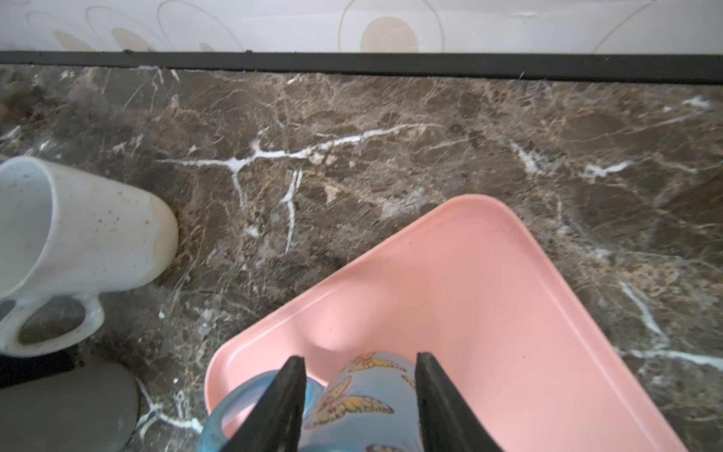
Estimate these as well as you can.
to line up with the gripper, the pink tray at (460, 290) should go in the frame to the left.
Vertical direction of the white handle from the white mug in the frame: down
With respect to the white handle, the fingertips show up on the right side of the frame.
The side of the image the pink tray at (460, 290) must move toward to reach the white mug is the left.
